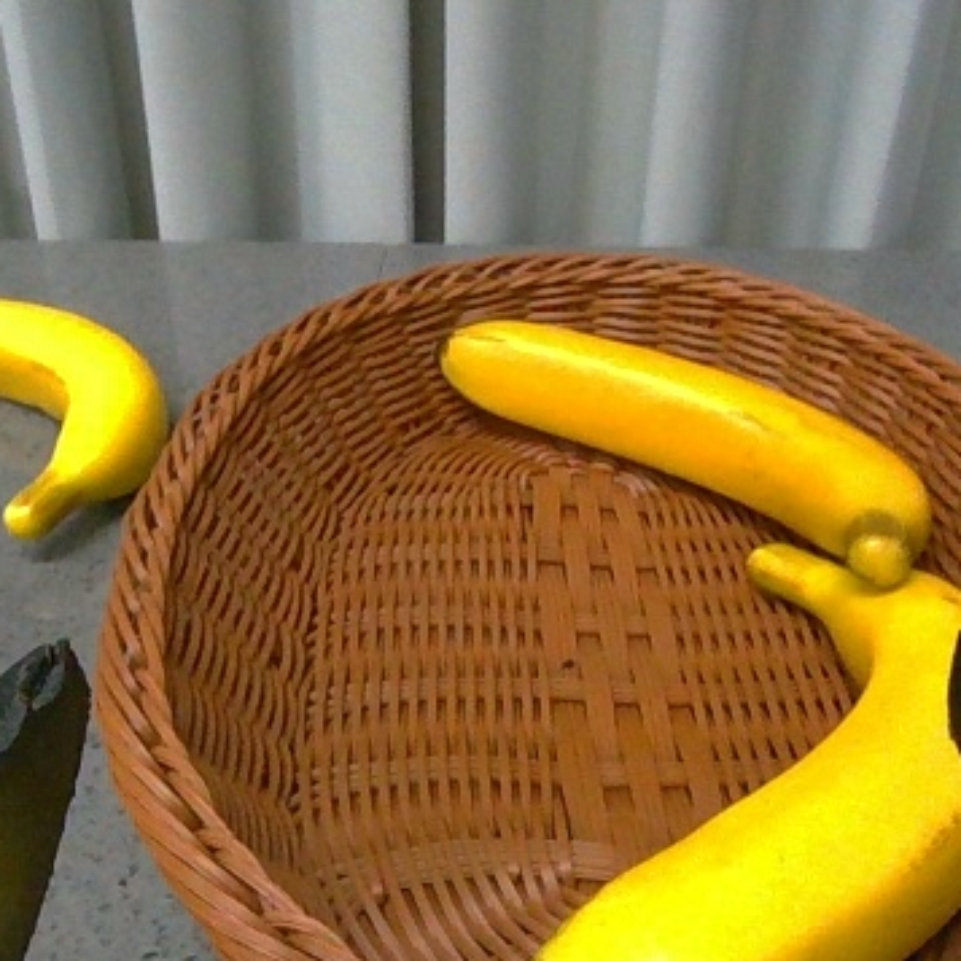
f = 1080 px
how far is the table bananas near (63, 378) away from the gripper tips
Use mm.
I'd put it at 346 mm.
